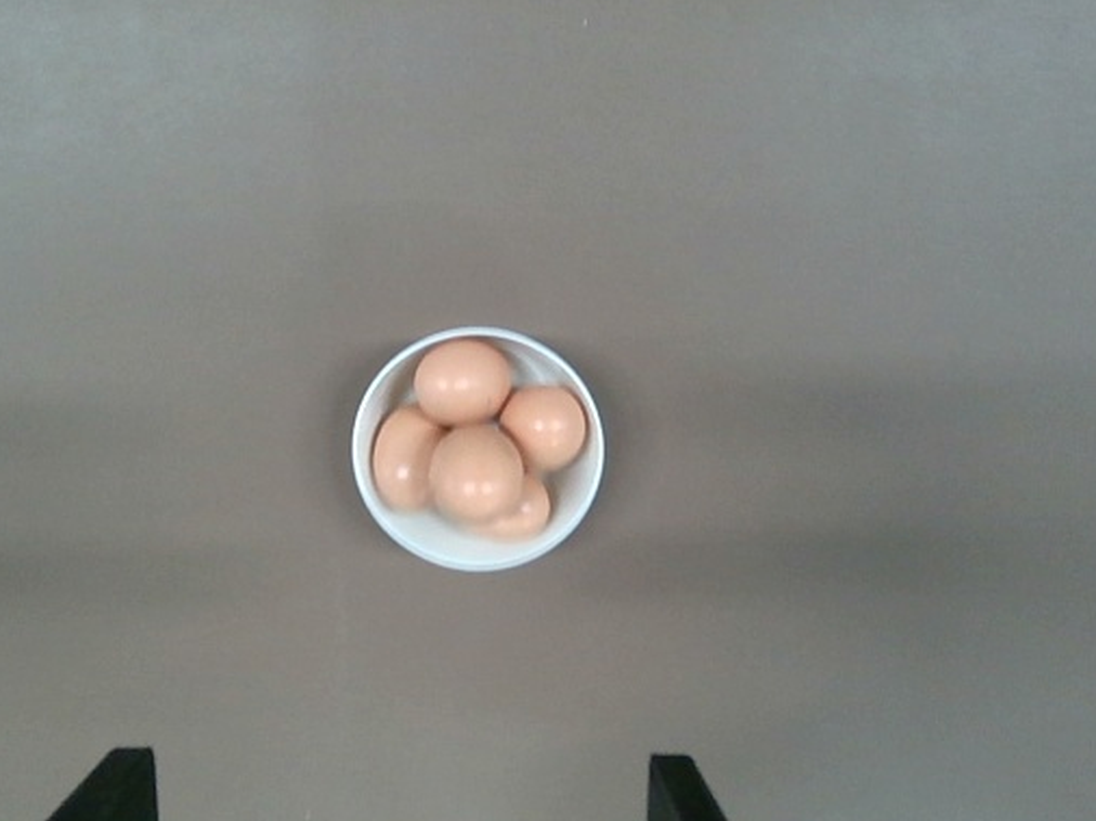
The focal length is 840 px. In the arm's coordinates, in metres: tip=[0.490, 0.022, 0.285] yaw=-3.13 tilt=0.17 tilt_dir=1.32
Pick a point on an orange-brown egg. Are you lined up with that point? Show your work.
Orange-brown egg: pixel (408, 436)
Where the gripper would land: (456, 463)
Error right in the image ≈ -0.025 m
Error up in the image ≈ 0.006 m
Image right, in the arm's axes = (cos(yaw), sin(yaw)) = (cos(-3.13), sin(-3.13)) = (-1.000, -0.012)
Image up, in the arm's axes = (-sin(yaw), cos(yaw)) = (0.012, -1.000)
Move = error right * image right + error up * image up = -0.025 * (-1.000, -0.012) + 0.006 * (0.012, -1.000) = (0.025, -0.006) m
Target = tip + move = (0.490, 0.022) + (0.025, -0.006) = (0.515, 0.016) m
Distance to move = sqrt(0.025^2 + (-0.006)^2) = 0.026 m
Lined up (within 0.02 m)? 0.026 >= 0.02, so no
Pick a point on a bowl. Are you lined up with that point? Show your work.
Bowl: pixel (438, 540)
Where the gripper would land: (456, 463)
Error right in the image ≈ -0.012 m
Error up in the image ≈ -0.049 m
Image right, in the arm's axes = (cos(yaw), sin(yaw)) = (cos(-3.13), sin(-3.13)) = (-1.000, -0.012)
Image up, in the arm's axes = (-sin(yaw), cos(yaw)) = (0.012, -1.000)
Move = error right * image right + error up * image up = -0.012 * (-1.000, -0.012) + (-0.049) * (0.012, -1.000) = (0.011, 0.049) m
Target = tip + move = (0.490, 0.022) + (0.011, 0.049) = (0.501, 0.071) m
Distance to move = sqrt(0.011^2 + 0.049^2) = 0.050 m
Lined up (within 0.02 m)? 0.050 >= 0.02, so no
